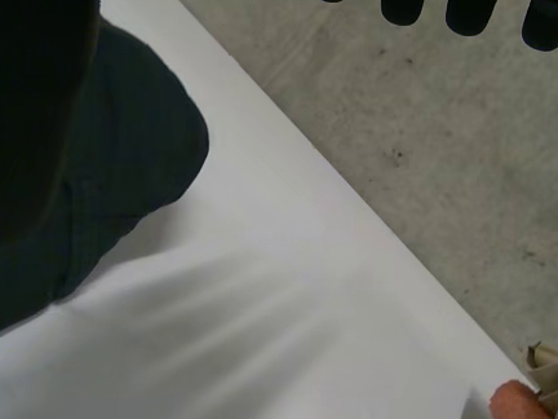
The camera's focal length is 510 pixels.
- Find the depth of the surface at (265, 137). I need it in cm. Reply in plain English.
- From the viewpoint of this photo, the surface at (265, 137) is 58.1 cm away.
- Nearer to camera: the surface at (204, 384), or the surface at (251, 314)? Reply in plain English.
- Weighing the surface at (204, 384) against the surface at (251, 314) for camera distance, the nearer is the surface at (204, 384).
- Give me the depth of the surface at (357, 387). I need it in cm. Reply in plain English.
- The distance between the lens and the surface at (357, 387) is 33.9 cm.
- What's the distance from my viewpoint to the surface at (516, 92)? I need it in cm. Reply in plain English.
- In camera coordinates, the surface at (516, 92) has a depth of 59.1 cm.
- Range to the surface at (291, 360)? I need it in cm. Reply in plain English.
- The distance from the camera to the surface at (291, 360) comes out to 31.2 cm.
